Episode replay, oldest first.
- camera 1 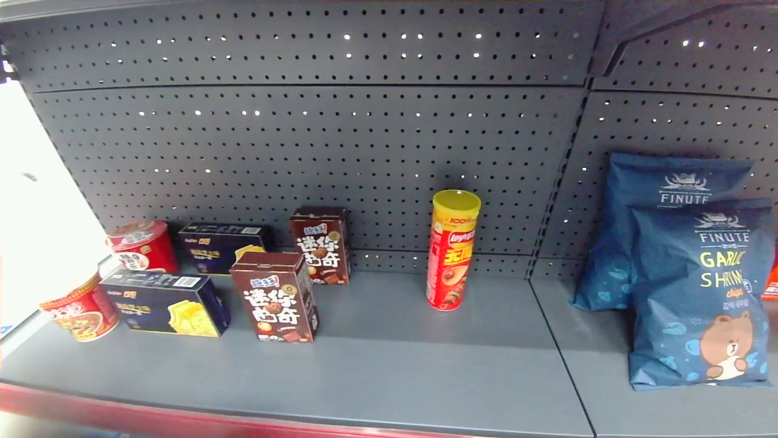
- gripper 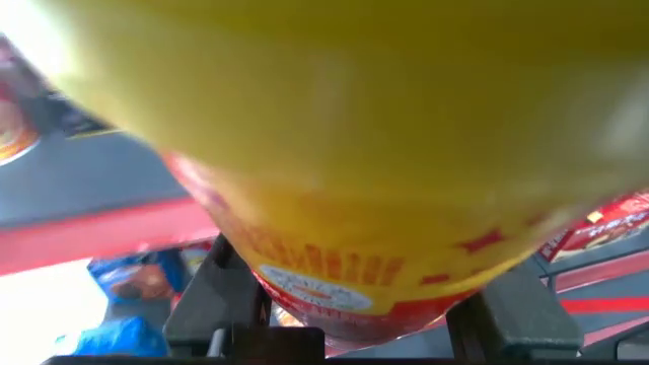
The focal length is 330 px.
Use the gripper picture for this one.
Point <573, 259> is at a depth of seventy-three centimetres.
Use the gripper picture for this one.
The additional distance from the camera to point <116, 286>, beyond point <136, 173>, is twenty-four centimetres.
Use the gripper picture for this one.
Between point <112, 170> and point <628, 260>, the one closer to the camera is point <112, 170>.
